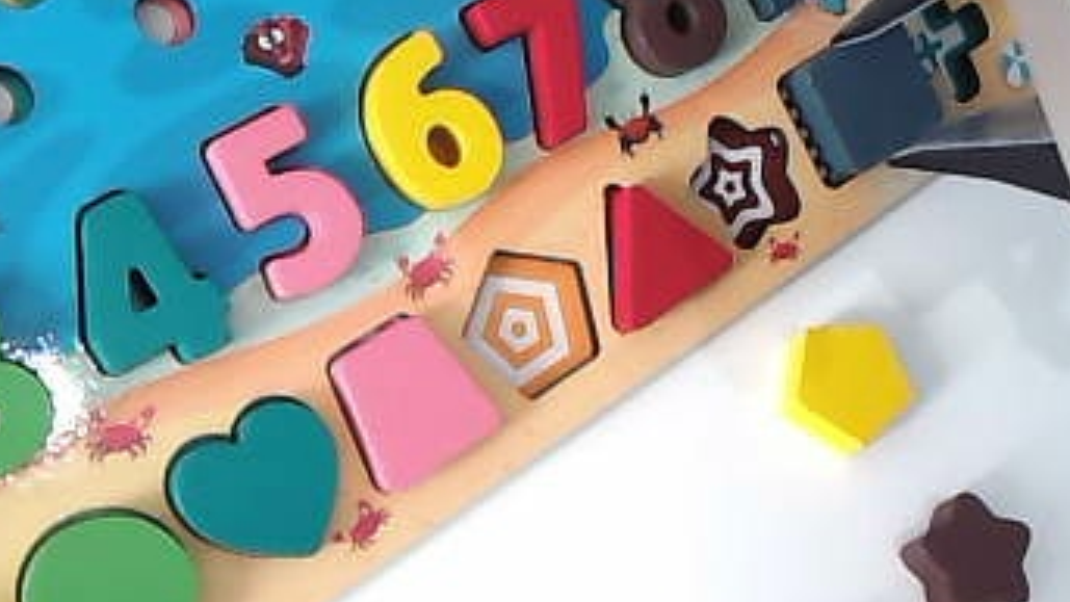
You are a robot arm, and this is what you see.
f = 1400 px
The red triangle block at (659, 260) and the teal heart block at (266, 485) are 0.114 m apart.
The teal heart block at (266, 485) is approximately 0.037 m in width.
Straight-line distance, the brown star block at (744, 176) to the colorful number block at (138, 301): 0.162 m.
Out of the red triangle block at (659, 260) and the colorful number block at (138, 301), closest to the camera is the colorful number block.
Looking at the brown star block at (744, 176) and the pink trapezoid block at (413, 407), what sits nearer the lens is the pink trapezoid block.
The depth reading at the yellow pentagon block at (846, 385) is 0.375 m.
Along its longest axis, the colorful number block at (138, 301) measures 0.034 m.
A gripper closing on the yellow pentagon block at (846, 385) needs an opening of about 0.033 m.
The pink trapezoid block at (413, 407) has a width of 0.030 m.
